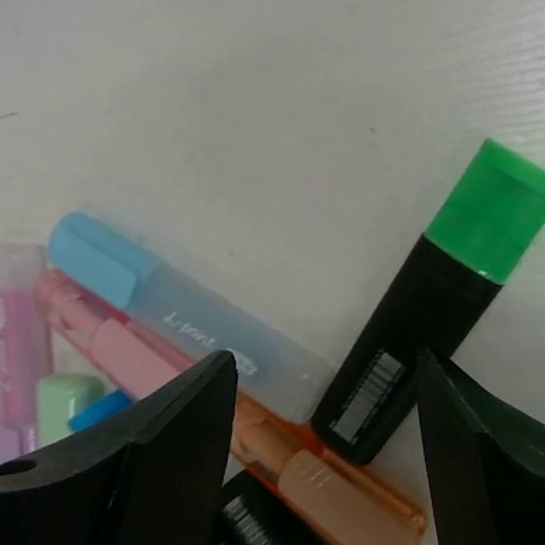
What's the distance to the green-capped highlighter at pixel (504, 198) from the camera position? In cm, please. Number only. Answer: 14.9
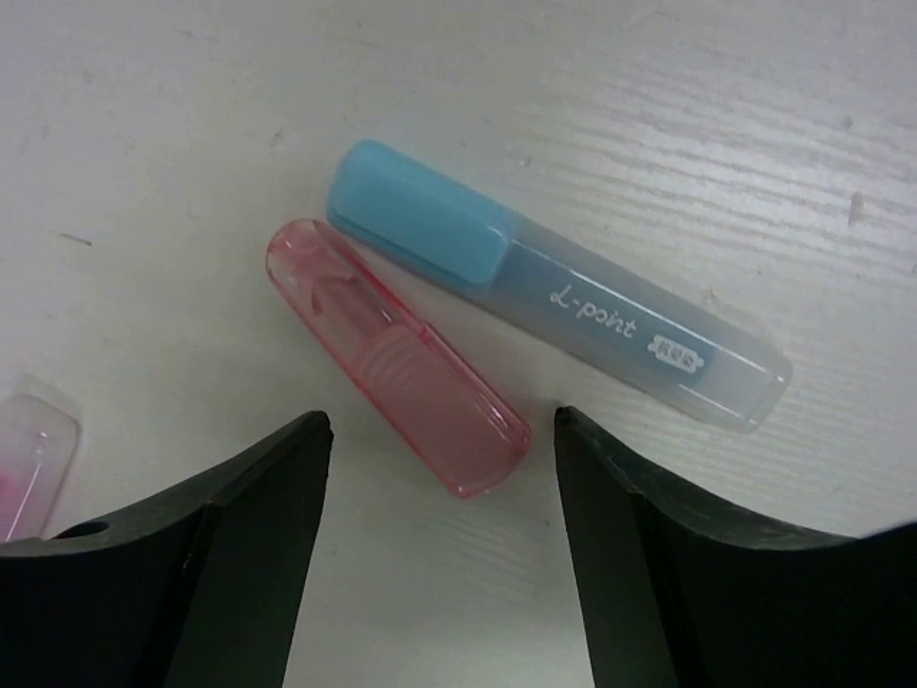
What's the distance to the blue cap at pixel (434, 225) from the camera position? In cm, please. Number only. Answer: 13.1
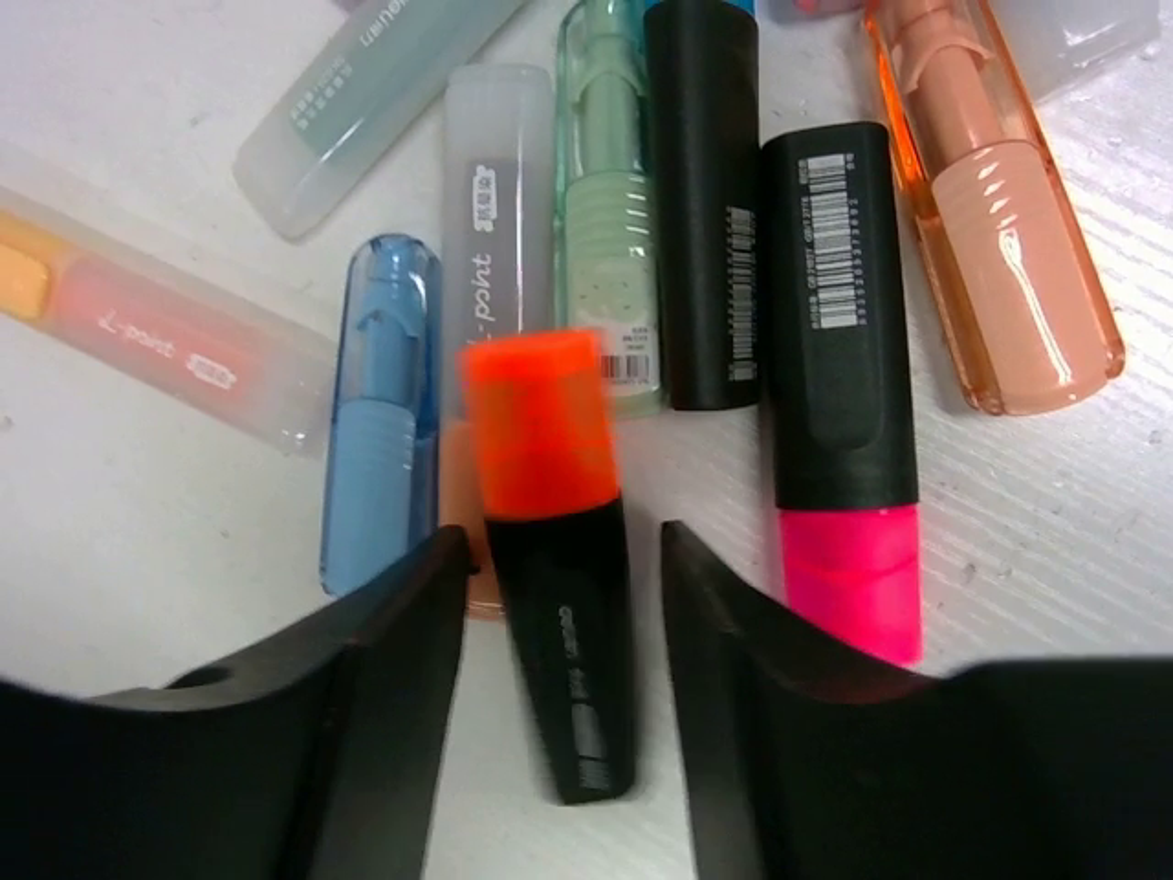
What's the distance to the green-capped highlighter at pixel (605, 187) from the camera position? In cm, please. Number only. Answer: 14.4
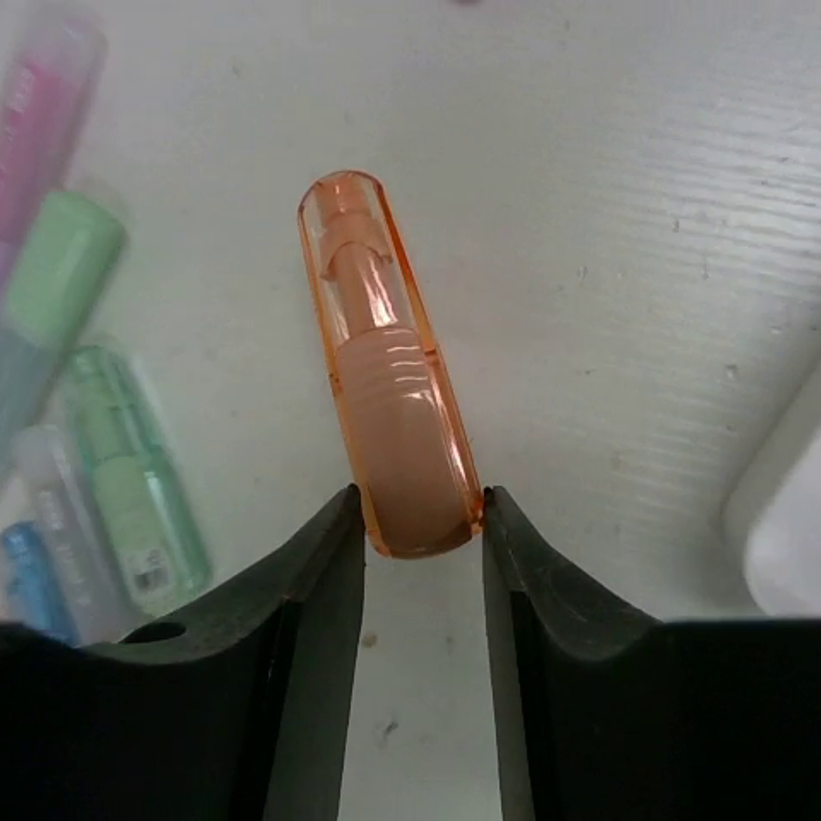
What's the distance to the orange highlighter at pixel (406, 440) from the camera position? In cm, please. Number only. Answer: 13.9
